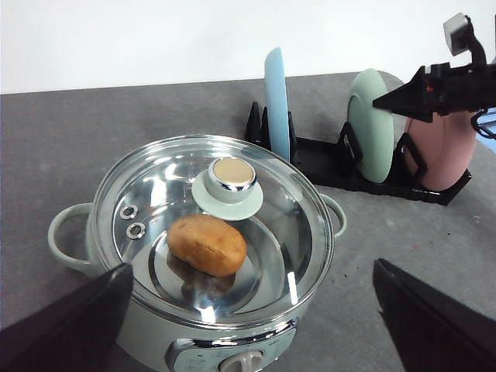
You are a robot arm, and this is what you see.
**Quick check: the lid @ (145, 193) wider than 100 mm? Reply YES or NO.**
YES

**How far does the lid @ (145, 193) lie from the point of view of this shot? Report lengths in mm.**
389

